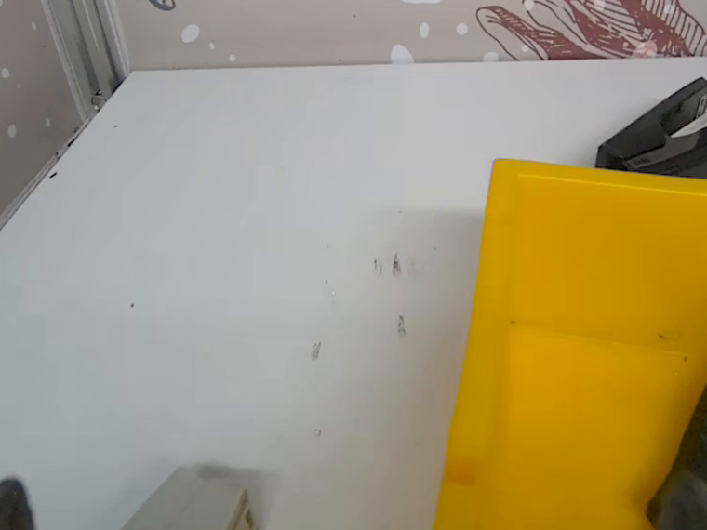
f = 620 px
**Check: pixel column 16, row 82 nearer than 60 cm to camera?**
Yes

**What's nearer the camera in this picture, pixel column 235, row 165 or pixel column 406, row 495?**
Looks like pixel column 406, row 495.

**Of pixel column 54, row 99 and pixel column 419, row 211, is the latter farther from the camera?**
No

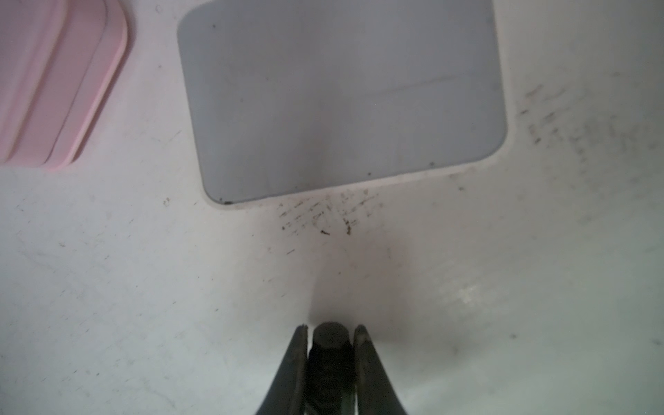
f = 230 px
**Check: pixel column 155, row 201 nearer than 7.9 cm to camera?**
No

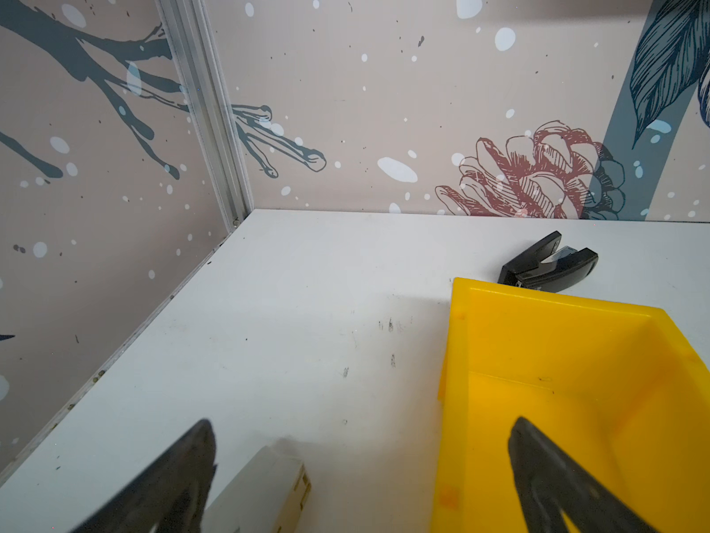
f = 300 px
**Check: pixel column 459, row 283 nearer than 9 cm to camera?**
No

